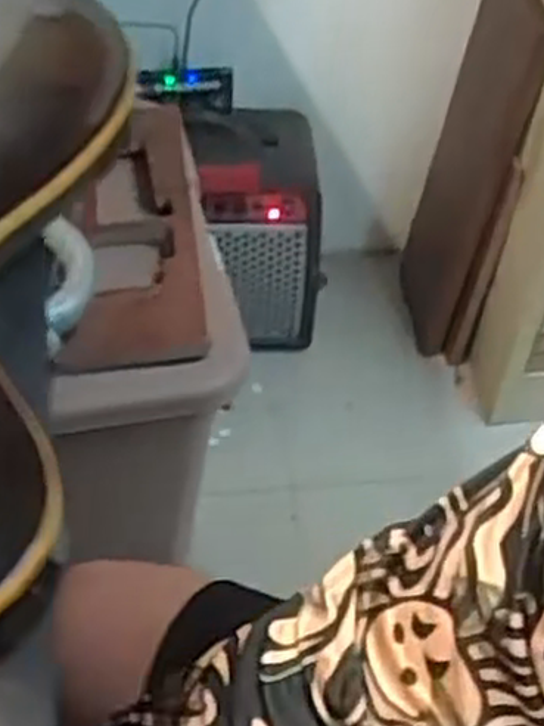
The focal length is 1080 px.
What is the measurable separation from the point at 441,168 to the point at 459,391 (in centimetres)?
29.9

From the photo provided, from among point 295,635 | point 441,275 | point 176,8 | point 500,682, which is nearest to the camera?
point 500,682

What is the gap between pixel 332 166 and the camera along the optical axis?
5.086 ft

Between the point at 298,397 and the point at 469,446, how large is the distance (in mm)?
239

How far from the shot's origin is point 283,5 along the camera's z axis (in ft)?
4.420

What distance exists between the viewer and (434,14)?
1.433 m

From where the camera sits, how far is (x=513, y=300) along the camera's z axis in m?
1.384

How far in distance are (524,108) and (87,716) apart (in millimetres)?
905

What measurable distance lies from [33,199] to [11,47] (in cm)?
13.3

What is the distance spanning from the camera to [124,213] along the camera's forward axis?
108.7 cm

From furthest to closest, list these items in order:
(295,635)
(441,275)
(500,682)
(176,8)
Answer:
(441,275)
(176,8)
(295,635)
(500,682)

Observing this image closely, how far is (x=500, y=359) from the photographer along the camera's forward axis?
1.434 meters

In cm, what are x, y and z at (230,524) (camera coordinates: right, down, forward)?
(-5.0, 19.7, 130.8)

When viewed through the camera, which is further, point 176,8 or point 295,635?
point 176,8

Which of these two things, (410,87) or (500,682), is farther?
(410,87)

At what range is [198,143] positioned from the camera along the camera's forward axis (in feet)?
4.579

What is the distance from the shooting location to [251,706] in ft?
1.446

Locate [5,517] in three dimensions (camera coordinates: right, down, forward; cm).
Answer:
(-8.9, 5.2, 36.4)

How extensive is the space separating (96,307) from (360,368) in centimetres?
59.4

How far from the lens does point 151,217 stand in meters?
1.097

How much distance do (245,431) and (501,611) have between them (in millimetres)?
1051

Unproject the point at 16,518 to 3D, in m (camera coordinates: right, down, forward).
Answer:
(-0.085, 0.052, 0.364)

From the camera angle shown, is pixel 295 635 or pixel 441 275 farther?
pixel 441 275
